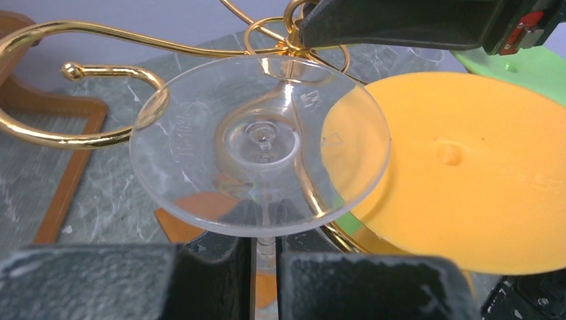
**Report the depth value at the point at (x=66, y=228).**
Estimated at 15.4 in.

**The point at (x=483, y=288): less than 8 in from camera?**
No

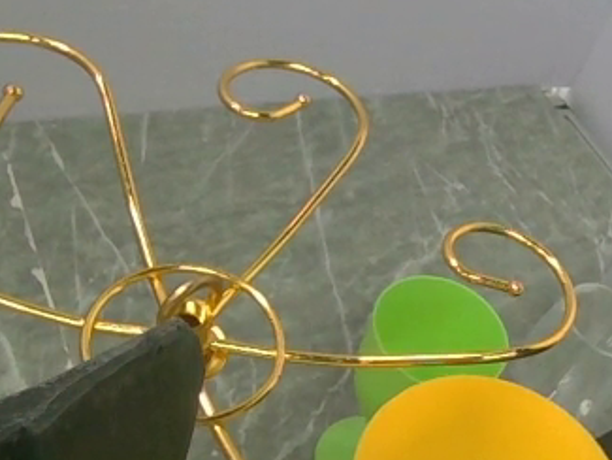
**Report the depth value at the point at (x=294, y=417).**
Estimated at 23.7 in.

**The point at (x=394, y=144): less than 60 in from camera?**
Yes

